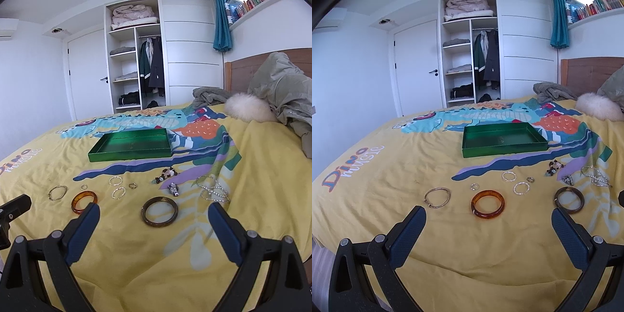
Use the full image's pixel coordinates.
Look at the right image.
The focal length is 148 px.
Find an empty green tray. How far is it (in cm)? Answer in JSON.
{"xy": [504, 149], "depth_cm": 48.4}
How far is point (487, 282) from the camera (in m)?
0.174
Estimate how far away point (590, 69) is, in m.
0.805
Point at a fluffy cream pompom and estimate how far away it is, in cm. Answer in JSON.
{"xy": [598, 108], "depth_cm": 50.4}
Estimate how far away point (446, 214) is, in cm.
30.6
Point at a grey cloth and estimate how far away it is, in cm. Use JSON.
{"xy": [553, 92], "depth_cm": 89.8}
